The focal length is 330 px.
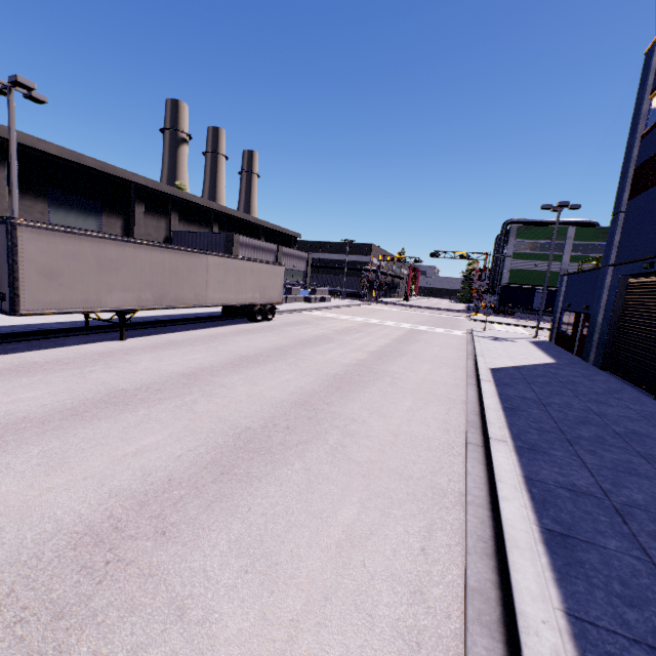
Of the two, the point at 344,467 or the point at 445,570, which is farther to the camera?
the point at 344,467

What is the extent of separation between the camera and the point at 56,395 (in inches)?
292

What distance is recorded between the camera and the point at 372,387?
33.2 feet

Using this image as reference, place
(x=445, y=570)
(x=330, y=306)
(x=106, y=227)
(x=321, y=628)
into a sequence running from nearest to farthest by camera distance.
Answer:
(x=321, y=628) < (x=445, y=570) < (x=106, y=227) < (x=330, y=306)

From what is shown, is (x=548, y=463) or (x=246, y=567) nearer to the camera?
(x=246, y=567)

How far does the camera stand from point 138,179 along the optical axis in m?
29.4

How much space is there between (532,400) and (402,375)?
13.2ft

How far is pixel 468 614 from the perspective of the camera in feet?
10.4

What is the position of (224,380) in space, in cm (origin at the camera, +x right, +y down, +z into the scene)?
(-298, 153, 948)

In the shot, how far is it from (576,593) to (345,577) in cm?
231

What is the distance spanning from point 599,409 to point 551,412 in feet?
6.19

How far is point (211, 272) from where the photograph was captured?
1681 centimetres

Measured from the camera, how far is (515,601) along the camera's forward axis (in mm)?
3125

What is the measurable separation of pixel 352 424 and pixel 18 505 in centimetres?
546

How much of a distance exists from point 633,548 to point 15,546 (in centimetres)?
707

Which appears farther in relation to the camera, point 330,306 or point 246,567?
point 330,306

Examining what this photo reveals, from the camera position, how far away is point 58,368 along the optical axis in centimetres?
916

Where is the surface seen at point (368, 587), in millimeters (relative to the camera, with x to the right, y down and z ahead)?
(423, 2712, 3424)

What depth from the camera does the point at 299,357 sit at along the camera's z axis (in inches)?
520

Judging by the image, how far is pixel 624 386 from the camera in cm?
1230

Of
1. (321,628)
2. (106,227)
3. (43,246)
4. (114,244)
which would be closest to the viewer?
(321,628)

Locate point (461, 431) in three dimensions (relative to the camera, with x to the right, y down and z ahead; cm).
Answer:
(309, 238, 757)

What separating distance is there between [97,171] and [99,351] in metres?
23.4
